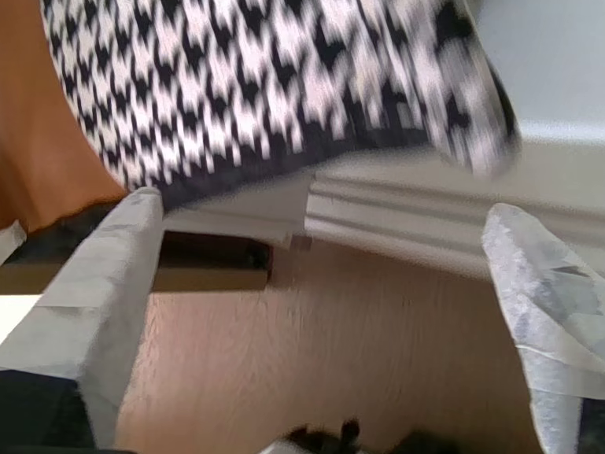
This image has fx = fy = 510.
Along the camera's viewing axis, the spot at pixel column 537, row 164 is 64.8 cm out.
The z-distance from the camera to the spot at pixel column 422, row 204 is 74.8 cm.
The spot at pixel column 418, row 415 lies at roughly 81.7 cm from the camera.
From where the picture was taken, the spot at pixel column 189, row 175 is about 24.7 cm away.
